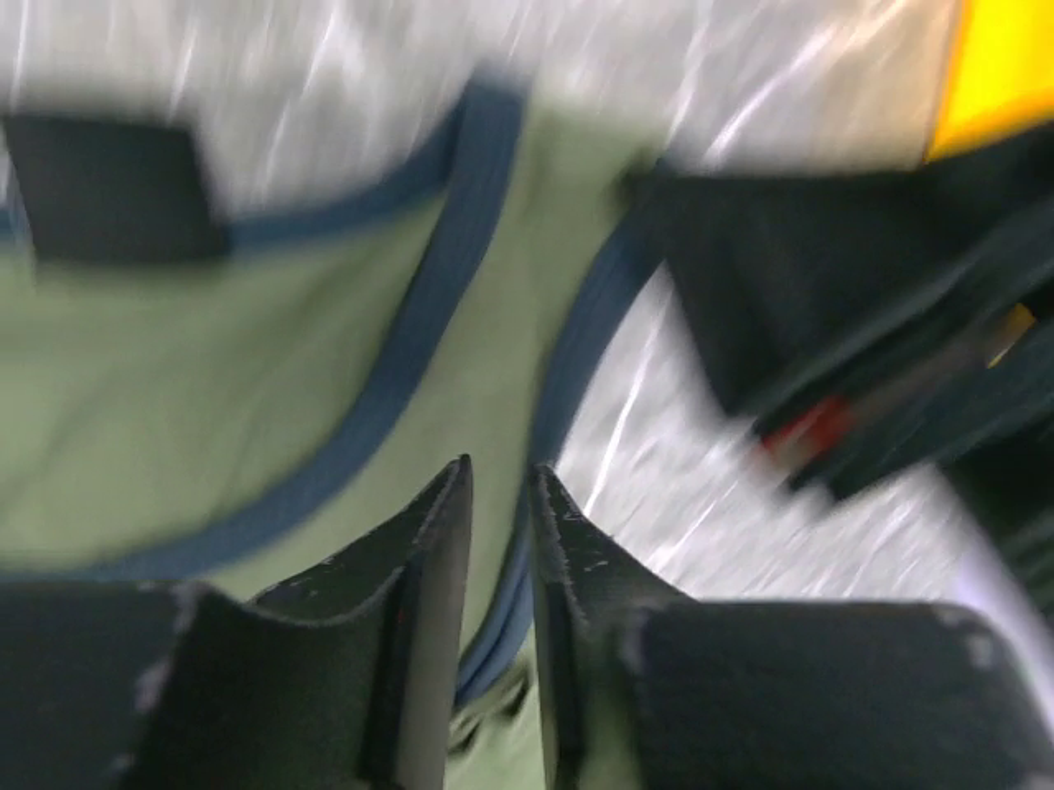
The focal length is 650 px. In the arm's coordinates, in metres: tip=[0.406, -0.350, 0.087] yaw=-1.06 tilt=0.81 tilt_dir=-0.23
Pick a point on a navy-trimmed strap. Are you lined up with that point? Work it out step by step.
Navy-trimmed strap: pixel (491, 114)
Going straight down, the gripper lands at: (377, 395)
Gap right in the picture ≈ 0.042 m
Gap up in the picture ≈ 0.084 m
Picture right, in the arm's axes = (cos(yaw), sin(yaw)) = (cos(-1.06), sin(-1.06)) = (0.489, -0.872)
Picture up, in the arm's axes = (-sin(yaw), cos(yaw)) = (0.872, 0.489)
Move = gap right × picture right + gap up × picture up = 0.042 × (0.489, -0.872) + 0.084 × (0.872, 0.489) = (0.094, 0.004) m
Target = tip + move = (0.406, -0.350) + (0.094, 0.004) = (0.500, -0.346) m
Distance to move = √(0.094² + 0.004²) = 0.094 m
Lined up (within 0.02 m)? 0.094 ≥ 0.02, so no
